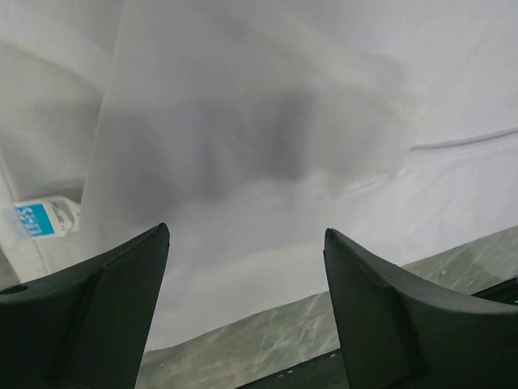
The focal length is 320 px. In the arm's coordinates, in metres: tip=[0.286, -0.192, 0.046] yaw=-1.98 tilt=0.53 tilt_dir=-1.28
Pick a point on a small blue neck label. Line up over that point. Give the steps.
Small blue neck label: pixel (33, 215)
Where the gripper would land: (221, 196)
Error right in the picture ≈ -0.089 m
Error up in the picture ≈ 0.011 m (measured parallel to the ground, though from here the point appears below the landing spot)
Picture right, in the arm's axes = (cos(yaw), sin(yaw)) = (cos(-1.98), sin(-1.98)) = (-0.398, -0.917)
Picture up, in the arm's axes = (-sin(yaw), cos(yaw)) = (0.917, -0.398)
Move = error right × picture right + error up × picture up = -0.089 × (-0.398, -0.917) + 0.011 × (0.917, -0.398) = (0.046, 0.077) m
Goal = tip + move = (0.286, -0.192) + (0.046, 0.077) = (0.332, -0.115) m
Length of the move = √(0.046² + 0.077²) = 0.090 m
Lined up before moving (within 0.02 m)? 0.090 ≥ 0.02, so no
